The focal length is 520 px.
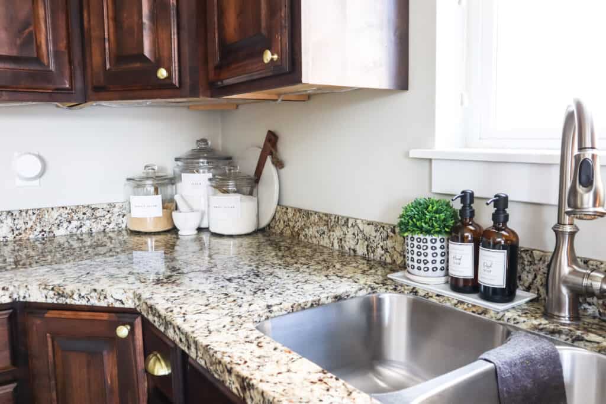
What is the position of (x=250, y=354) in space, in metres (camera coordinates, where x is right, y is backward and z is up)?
(-0.08, -0.81, -0.24)

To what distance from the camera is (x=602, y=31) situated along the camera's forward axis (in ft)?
3.42

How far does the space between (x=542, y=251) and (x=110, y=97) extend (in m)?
1.24

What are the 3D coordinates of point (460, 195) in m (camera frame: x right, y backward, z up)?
(0.33, -1.07, 0.01)

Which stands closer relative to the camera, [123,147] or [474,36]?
[474,36]

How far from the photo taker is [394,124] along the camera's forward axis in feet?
4.36

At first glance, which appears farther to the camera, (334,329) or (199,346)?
(334,329)

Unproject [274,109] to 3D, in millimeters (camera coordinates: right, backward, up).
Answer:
(-98, -1801, 324)

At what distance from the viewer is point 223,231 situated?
1.78 metres

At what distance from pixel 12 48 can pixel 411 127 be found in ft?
3.65

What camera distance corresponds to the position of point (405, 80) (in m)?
1.28

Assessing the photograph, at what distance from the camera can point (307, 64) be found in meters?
1.12

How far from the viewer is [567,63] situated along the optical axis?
1.10 meters

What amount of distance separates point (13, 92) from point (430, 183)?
3.82 ft

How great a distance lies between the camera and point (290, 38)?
1.13m

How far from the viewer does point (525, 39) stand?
1.17 meters

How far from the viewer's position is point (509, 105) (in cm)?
121

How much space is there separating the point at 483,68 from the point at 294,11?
18.8 inches

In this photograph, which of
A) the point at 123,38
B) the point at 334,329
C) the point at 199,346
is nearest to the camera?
the point at 199,346

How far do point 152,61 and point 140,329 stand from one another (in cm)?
75

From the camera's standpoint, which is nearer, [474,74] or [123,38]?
[474,74]

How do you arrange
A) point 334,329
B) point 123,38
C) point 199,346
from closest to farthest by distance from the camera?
point 199,346 < point 334,329 < point 123,38

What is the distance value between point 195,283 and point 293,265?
0.92 ft
